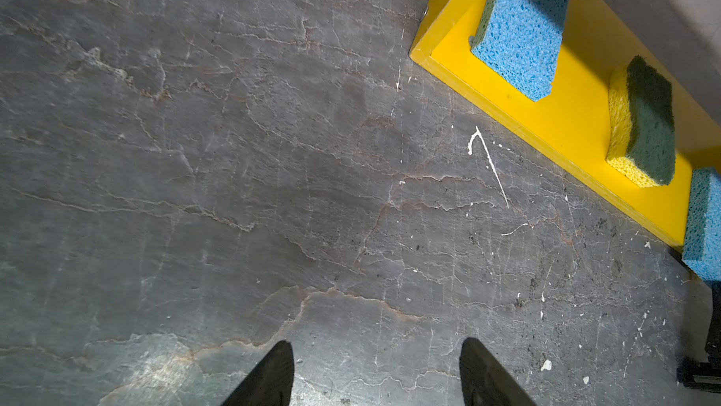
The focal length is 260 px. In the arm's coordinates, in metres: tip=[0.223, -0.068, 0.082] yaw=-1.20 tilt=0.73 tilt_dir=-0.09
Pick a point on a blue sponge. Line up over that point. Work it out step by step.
Blue sponge: pixel (519, 34)
Spot straight below the gripper: (330, 317)
Error right in the image ≈ 0.143 m
Error up in the image ≈ 0.202 m
Image right, in the arm's axes = (cos(yaw), sin(yaw)) = (cos(-1.20), sin(-1.20)) = (0.362, -0.932)
Image up, in the arm's axes = (-sin(yaw), cos(yaw)) = (0.932, 0.362)
Move = error right * image right + error up * image up = 0.143 * (0.362, -0.932) + 0.202 * (0.932, 0.362) = (0.240, -0.060) m
Target = tip + move = (0.223, -0.068) + (0.240, -0.060) = (0.463, -0.128) m
Distance to move = sqrt(0.240^2 + (-0.060)^2) = 0.247 m
Lined up before the move (within 0.02 m)? 0.247 >= 0.02, so no
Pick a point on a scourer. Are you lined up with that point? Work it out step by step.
Scourer: pixel (643, 136)
Spot straight below the gripper: (330, 317)
Error right in the image ≈ 0.288 m
Error up in the image ≈ 0.140 m
Image right, in the arm's axes = (cos(yaw), sin(yaw)) = (cos(-1.20), sin(-1.20)) = (0.362, -0.932)
Image up, in the arm's axes = (-sin(yaw), cos(yaw)) = (0.932, 0.362)
Move = error right * image right + error up * image up = 0.288 * (0.362, -0.932) + 0.140 * (0.932, 0.362) = (0.235, -0.218) m
Target = tip + move = (0.223, -0.068) + (0.235, -0.218) = (0.458, -0.286) m
Distance to move = sqrt(0.235^2 + (-0.218)^2) = 0.321 m
Lined up (within 0.02 m)? 0.321 >= 0.02, so no
